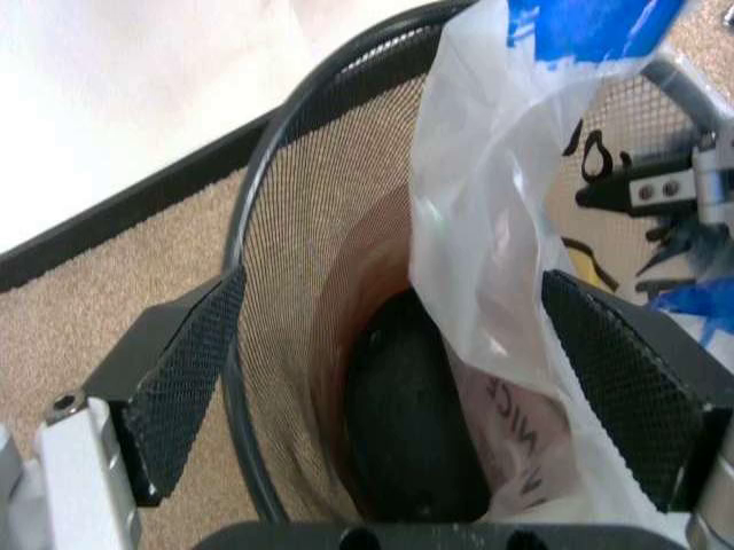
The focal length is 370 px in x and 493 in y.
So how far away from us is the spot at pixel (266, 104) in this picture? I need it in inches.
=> 18.9
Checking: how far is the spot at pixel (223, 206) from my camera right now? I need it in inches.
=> 19.9
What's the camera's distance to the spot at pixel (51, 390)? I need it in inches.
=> 18.2
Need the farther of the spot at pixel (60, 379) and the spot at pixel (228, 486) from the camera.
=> spot at pixel (60, 379)
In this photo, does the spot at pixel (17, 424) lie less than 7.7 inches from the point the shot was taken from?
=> No
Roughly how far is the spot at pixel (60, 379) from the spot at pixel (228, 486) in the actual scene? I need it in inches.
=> 10.2
